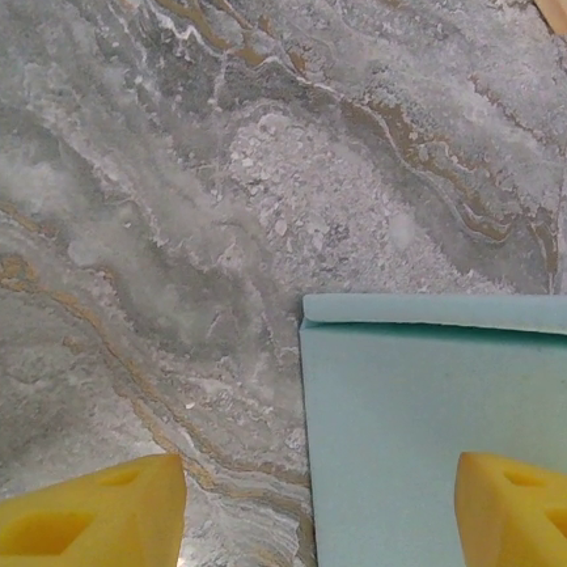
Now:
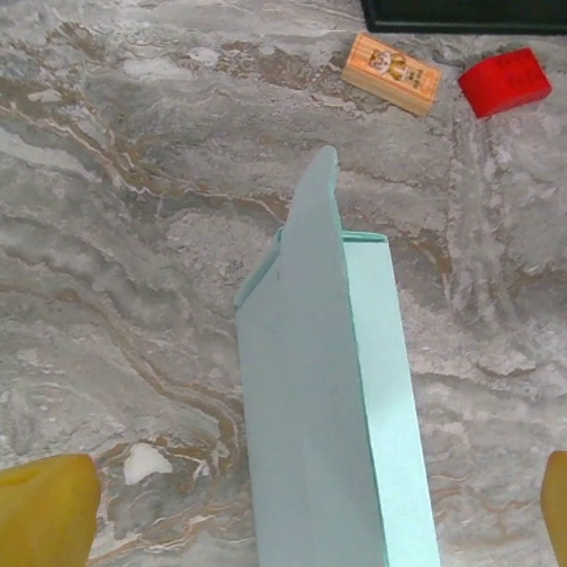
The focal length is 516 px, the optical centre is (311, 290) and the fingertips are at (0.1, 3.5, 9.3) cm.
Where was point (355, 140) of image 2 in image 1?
[493, 46]
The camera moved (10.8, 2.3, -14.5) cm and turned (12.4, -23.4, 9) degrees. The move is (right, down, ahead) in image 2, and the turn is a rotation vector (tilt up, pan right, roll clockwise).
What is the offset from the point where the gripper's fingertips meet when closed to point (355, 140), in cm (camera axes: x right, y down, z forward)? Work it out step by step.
Same point in image 1: (493, 46)
Lens distortion: small
Corrected for the turn = (493, 46) rotated by (-12.4, 23.4, -9) degrees = (710, 85)
Shift in x = 710 − 355 = 355 px
Pixels from centre = 710 − 311 = 399 px
Depth = (focal length × move right − pixels from centre × move ahead) ÷ shift = (516 × 10.8 − 399 × (-14.5)) ÷ 355 = (5572.8 − (-5785.5)) ÷ 355 = 11358.3 ÷ 355 = 32.0 cm
Right of the camera = (x − centre x) × depth ÷ focal length = (355 − 311) × 32.0 ÷ 516 = 2.7 cm
Down from the camera = (y − centre y) × depth ÷ focal length = (140 − 290) × 32.0 ÷ 516 = -9.3 cm
Offset = (right, down, depth) − fingertips = (2.7, -9.3, 32.0) − (0.1, 3.5, 9.3) = (2.6, -12.8, 22.7) cm
Between the fingers? no
